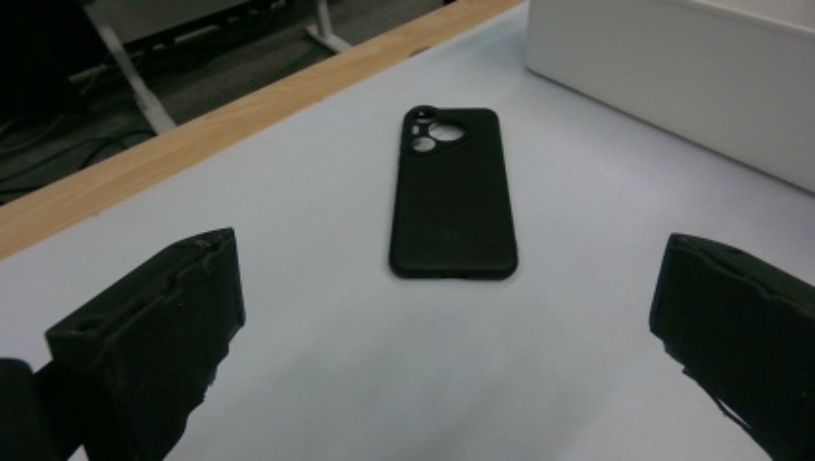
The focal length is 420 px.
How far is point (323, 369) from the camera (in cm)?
21.5
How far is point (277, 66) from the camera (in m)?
1.685
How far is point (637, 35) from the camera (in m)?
0.295
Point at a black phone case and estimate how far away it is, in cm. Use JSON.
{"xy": [454, 231], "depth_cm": 25.9}
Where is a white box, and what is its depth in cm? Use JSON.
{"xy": [700, 64], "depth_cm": 27.5}
